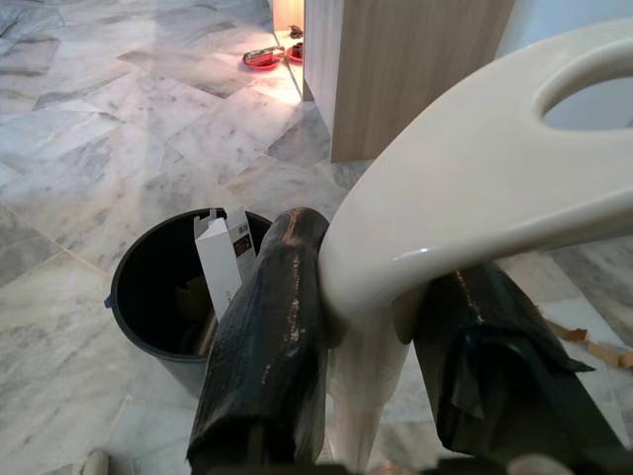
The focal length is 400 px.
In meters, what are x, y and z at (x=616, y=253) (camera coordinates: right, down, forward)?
(0.819, 0.053, 1.100)

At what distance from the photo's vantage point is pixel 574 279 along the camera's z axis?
1.030 meters

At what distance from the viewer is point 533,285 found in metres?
1.008

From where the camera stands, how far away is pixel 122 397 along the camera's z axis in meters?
0.807

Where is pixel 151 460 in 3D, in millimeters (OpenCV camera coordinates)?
(-306, 415, 733)

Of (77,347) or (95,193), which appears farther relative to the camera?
(95,193)

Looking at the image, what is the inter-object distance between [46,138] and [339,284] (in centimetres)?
160.5

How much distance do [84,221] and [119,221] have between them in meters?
0.094

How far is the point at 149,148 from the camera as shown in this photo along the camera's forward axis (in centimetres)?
131.9

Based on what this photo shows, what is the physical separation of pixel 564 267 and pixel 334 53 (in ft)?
2.767

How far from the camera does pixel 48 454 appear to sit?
73.8cm

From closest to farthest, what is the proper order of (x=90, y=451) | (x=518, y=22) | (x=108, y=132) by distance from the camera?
(x=90, y=451) → (x=518, y=22) → (x=108, y=132)

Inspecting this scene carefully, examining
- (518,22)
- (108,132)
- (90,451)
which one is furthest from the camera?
(108,132)

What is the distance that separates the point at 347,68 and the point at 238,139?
47.2 cm

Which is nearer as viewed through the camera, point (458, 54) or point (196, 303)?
point (196, 303)

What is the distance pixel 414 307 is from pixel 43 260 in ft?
3.831

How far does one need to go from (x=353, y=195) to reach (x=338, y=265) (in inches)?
0.52

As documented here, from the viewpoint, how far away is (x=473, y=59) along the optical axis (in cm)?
116.2

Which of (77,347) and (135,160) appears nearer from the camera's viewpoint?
(77,347)

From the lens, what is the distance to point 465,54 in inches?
44.97

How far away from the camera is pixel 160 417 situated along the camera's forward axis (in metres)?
0.784

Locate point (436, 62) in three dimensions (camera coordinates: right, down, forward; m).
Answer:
(0.337, -0.489, 1.139)

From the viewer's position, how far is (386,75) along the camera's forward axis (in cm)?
112.6
